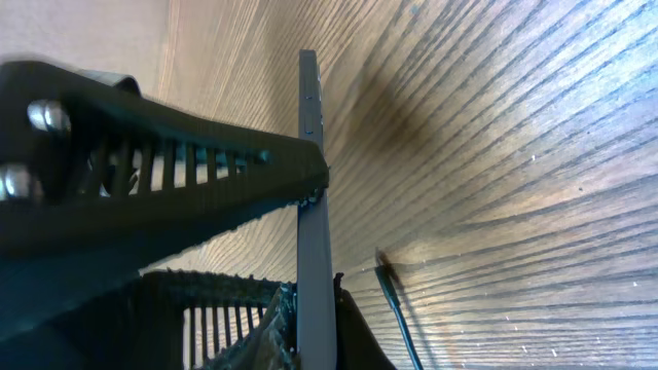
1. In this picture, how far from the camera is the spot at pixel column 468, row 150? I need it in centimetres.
15.9 cm
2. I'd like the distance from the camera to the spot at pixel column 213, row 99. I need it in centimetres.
36.7 cm
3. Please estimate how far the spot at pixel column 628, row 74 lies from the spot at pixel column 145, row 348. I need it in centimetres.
20.1 cm
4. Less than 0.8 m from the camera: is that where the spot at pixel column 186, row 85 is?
yes
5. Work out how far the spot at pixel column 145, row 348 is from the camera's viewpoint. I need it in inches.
5.1 in
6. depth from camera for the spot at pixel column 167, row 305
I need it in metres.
0.143 m
